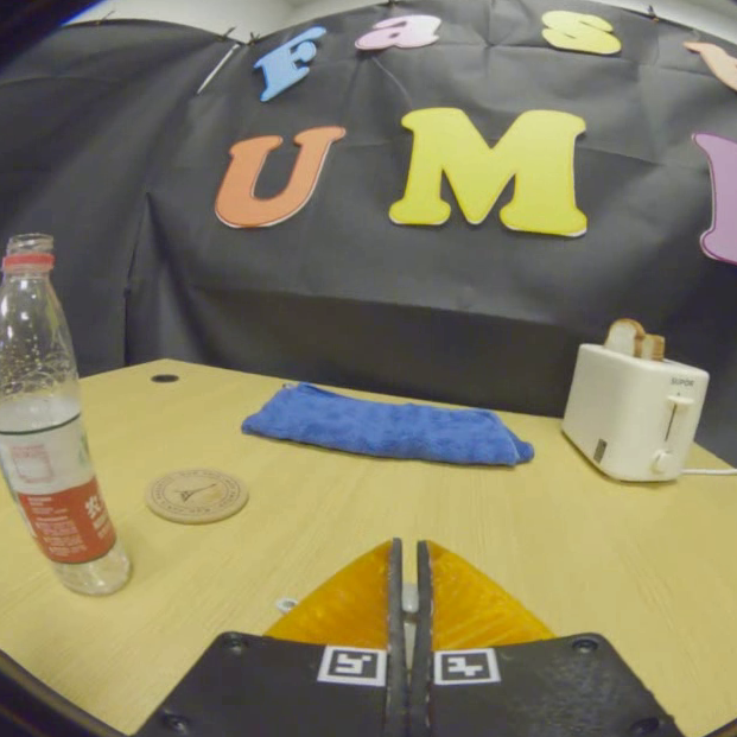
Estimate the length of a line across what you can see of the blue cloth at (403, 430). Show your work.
True span ≈ 35.4 cm
Edge pixels: (261, 409), (533, 449)
Apparent span = √((533 - 261)² + (449 - 409)²) = 275 px
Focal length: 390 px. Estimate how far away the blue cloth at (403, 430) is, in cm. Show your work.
Depth = focal length · true span / apparent span = 390 · 35.4 / 275 = 50.2 cm
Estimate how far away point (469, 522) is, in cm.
31.2
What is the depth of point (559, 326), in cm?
62.7
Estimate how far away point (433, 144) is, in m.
0.62
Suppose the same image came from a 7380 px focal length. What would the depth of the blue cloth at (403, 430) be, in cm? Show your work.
Depth = focal length · true span / apparent span = 7380 · 35.4 / 275 = 950.0 cm
